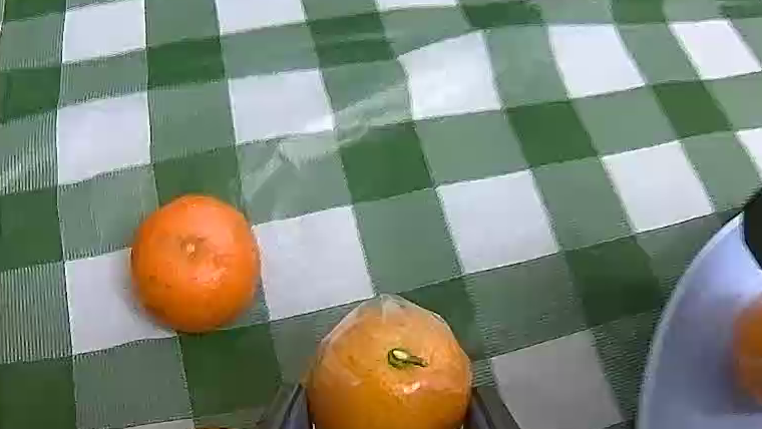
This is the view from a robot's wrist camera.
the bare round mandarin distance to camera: 8 in.
